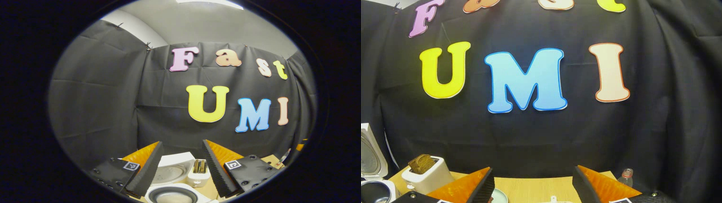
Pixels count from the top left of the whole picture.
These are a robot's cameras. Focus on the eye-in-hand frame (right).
Range to the light wooden table near <531, 189>? Answer: 54.5 centimetres
What's the camera's distance to the surface at <607, 25>? Answer: 65.0 centimetres
what is distance of the surface at <477, 108> to the camera Answer: 64.8 centimetres
Camera-to-surface at <481, 11> range? Answer: 63.5 centimetres
Could you work out the distance between the surface at <477, 108> and the light wooden table near <531, 189>? Answer: 47.0 centimetres
Give me the depth of the surface at <443, 24>. Answer: 62.2 centimetres
Would you say the surface at <495, 145> lies more than 28 centimetres from where the camera is? Answer yes or no. Answer: Yes
Depth of the surface at <450, 52> from the viewer? Answer: 63.1 centimetres
